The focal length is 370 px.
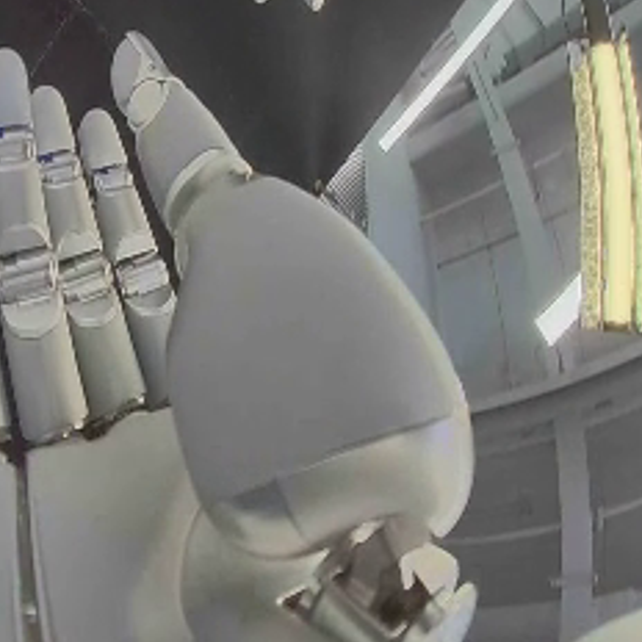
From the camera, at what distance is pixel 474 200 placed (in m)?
2.828

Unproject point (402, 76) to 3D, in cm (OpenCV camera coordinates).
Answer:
(33.8, -70.1, 126.5)

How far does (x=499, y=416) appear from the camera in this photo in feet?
6.349

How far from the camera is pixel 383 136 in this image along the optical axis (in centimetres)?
236.5

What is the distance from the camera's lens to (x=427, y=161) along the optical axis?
2860mm

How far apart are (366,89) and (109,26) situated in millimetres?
909

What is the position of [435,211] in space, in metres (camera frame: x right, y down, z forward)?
(0.926, -0.644, 2.894)

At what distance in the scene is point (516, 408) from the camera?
6.199 feet

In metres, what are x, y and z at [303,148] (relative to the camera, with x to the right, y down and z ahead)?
(-0.055, -0.512, 1.329)

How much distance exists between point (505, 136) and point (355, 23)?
1764 mm

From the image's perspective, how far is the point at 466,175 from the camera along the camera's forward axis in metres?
2.798

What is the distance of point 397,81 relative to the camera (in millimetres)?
1270

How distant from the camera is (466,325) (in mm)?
2783

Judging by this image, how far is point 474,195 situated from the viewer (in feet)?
9.126
